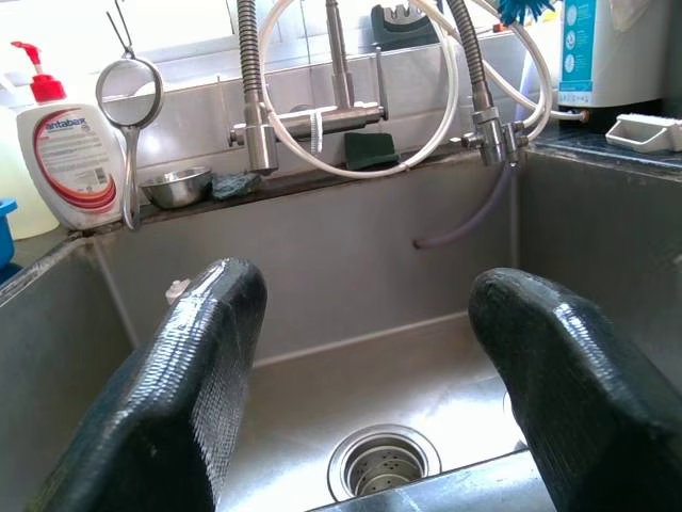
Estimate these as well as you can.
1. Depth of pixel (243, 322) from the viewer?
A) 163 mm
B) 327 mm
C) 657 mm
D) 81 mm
D
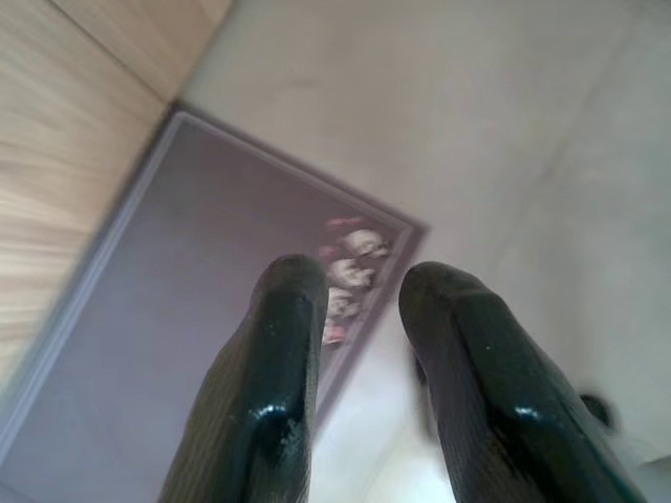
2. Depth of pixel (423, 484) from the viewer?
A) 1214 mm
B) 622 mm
B
